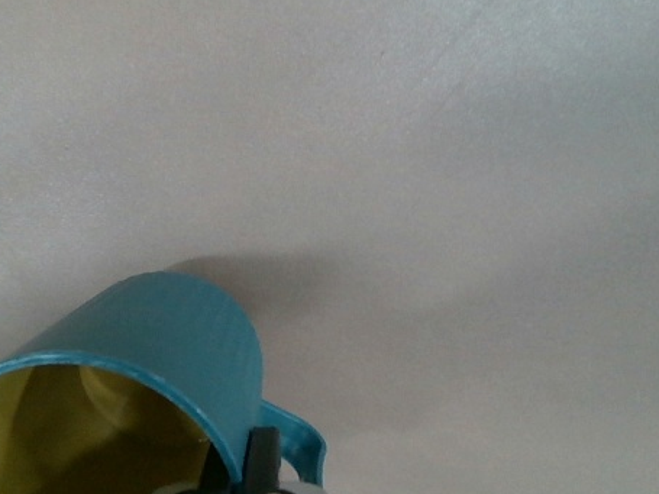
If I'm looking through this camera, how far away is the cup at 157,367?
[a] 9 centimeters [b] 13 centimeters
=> b
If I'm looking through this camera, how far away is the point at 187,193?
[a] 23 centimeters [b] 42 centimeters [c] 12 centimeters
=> a
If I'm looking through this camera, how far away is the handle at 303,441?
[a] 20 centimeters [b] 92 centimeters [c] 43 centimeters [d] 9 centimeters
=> a
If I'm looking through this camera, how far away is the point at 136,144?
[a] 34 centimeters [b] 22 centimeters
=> b
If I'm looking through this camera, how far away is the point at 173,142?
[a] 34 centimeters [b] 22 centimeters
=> b
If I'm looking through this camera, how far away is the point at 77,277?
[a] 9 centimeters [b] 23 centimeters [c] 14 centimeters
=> b
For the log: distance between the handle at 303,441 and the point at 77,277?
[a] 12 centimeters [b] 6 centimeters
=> a
